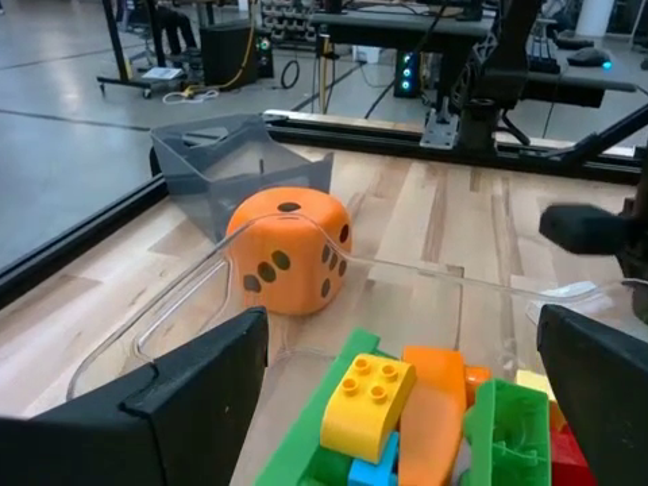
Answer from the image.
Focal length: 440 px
Input: Spin the picture half a turn in its own plane. Which side of the bricks is the orange dice at column 289, row 251 on then, left or right?
Output: Right
Input: If a robot wrongly reported which side of the orange dice at column 289, row 251 the bricks is on, what did it report, left or right?
Output: Left
Input: If a gradient fades the image to black at its top edge, which of the bricks or the orange dice at column 289, row 251 would be dimmed more?
Output: The orange dice
